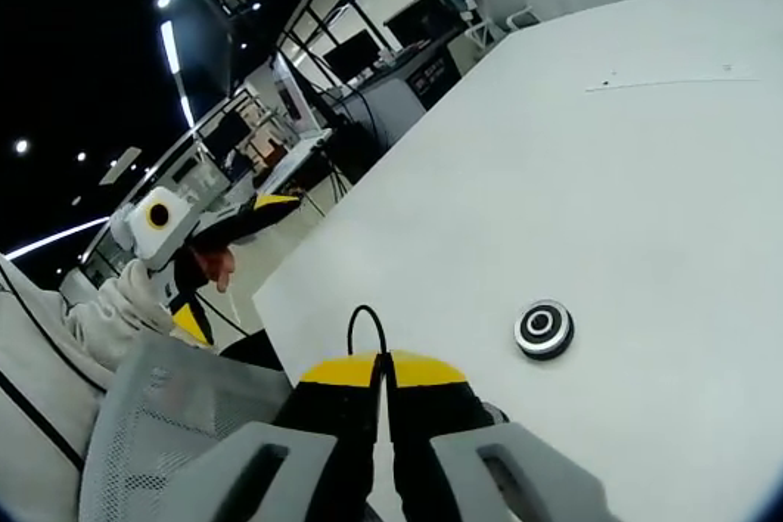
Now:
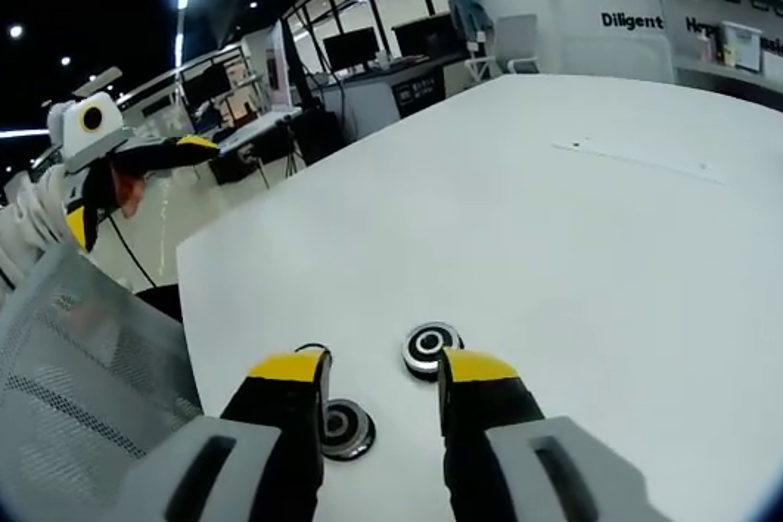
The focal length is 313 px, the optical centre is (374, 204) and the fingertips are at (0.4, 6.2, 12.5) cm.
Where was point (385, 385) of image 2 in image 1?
[504, 373]
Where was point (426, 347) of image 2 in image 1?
[538, 328]
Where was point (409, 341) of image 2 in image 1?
[519, 325]
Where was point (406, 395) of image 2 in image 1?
[528, 378]
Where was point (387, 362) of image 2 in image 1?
[500, 350]
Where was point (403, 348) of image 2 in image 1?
[515, 334]
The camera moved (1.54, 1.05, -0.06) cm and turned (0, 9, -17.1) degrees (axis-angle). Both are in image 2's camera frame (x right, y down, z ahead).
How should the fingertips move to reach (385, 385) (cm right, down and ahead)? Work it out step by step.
Match in image 1: (504, 373)
Lens distortion: too large to triangulate
Estimated depth ≈ 19.7 cm
Right of the camera ≈ 0.8 cm
Down from the camera ≈ 13.0 cm
From the fingertips = (right, down, depth) − fingertips = (0.8, 13.0, 19.7) − (0.4, 6.2, 12.5) = (0.4, 6.8, 7.2) cm
Between the fingers? no
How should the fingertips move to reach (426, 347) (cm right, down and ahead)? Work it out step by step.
Match in image 1: (538, 328)
Lens distortion: too large to triangulate
Estimated depth ≈ 19.6 cm
Right of the camera ≈ 3.6 cm
Down from the camera ≈ 9.8 cm
From the fingertips = (right, down, depth) − fingertips = (3.6, 9.8, 19.6) − (0.4, 6.2, 12.5) = (3.2, 3.6, 7.1) cm
Between the fingers? no
